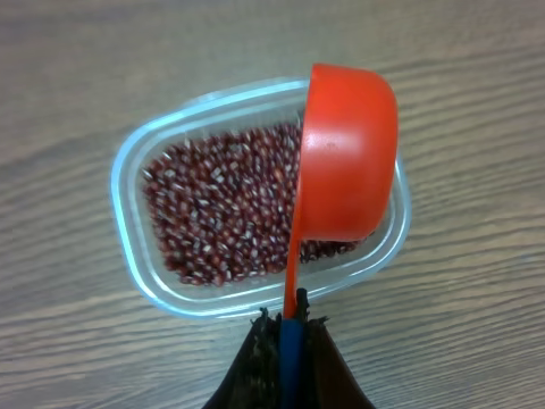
[INFO] depth to the surface at (288,43) (m): 0.277
[INFO] range the surface at (479,86) to the surface at (468,352) (m): 0.201
[INFO] depth reading for the surface at (512,315) (m): 0.262
[INFO] the surface at (70,306) distance to camera (m): 0.279
[INFO] camera range to the surface at (479,86) (m): 0.269
[INFO] lens-to-surface at (72,176) distance (m): 0.282
[INFO] the surface at (468,352) depth from viewpoint (m): 0.263
[INFO] spatial distance the surface at (72,176) to the surface at (95,290) (m): 0.085
